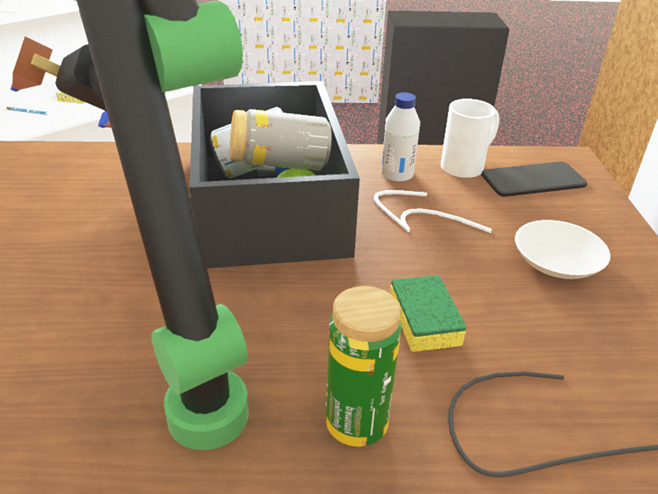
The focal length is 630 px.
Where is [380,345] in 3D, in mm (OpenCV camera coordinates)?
(42, 80, 509)

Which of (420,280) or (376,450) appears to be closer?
(376,450)

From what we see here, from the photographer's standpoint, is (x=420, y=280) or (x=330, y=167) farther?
(x=330, y=167)

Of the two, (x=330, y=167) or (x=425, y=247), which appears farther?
(x=330, y=167)

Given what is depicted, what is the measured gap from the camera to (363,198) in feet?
3.081

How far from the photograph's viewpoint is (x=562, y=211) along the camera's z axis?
92.8 cm

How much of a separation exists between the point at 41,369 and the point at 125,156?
307 millimetres

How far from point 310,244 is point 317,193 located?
76 mm

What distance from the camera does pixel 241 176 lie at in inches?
38.37

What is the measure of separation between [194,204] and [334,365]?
0.298 m

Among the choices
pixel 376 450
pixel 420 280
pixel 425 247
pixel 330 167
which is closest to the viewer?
pixel 376 450

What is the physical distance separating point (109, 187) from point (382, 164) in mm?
419

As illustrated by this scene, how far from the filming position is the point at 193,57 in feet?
1.497

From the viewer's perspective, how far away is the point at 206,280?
20.52 inches

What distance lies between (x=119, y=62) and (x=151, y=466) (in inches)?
13.77

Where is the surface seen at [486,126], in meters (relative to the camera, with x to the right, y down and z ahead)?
(0.239, -0.183, 0.952)

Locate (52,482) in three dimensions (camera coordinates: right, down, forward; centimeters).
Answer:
(-24.2, 20.6, 55.0)

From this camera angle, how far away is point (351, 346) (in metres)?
0.509

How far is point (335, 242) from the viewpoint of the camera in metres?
0.803

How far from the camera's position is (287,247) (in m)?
0.795

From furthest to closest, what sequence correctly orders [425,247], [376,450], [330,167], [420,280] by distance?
[330,167]
[425,247]
[420,280]
[376,450]

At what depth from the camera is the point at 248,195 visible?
0.741 metres

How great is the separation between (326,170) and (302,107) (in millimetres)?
125
